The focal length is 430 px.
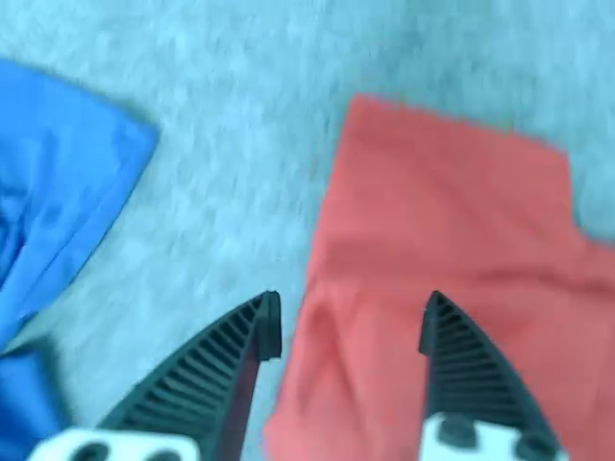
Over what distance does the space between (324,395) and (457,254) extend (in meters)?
0.096

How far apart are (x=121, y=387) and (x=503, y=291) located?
0.200 meters

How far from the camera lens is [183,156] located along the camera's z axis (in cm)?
22.4

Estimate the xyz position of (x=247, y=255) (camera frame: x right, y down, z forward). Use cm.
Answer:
(-3.0, 1.2, 22.2)

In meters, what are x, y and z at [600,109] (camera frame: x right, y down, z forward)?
(0.141, -0.059, 0.208)

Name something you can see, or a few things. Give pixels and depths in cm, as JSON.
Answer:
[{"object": "red shirt", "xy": [441, 230], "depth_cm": 21.5}, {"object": "blue cloth", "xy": [58, 192], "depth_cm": 21.9}]

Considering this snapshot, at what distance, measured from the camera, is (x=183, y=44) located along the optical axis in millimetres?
222

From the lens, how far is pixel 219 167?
0.730ft

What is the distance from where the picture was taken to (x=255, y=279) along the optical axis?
0.729ft

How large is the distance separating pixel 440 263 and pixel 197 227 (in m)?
0.124

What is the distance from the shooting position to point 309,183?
219 mm

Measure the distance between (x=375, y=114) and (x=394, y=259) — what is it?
7.3cm

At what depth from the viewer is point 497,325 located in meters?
0.212

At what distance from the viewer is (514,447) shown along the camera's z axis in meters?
0.073

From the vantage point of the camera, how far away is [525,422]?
0.264 ft
